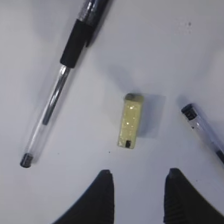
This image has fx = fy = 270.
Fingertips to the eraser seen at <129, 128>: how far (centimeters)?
Around 5.4 centimeters
